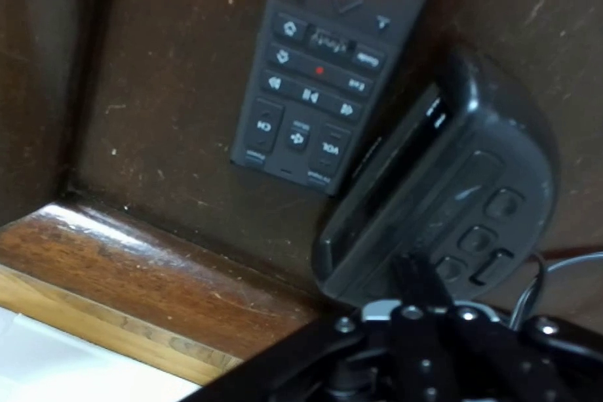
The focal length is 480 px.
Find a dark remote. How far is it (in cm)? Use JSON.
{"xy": [331, 41], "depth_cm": 14.8}
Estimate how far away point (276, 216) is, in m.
0.214
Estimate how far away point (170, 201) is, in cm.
21.5
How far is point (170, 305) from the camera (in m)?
0.218
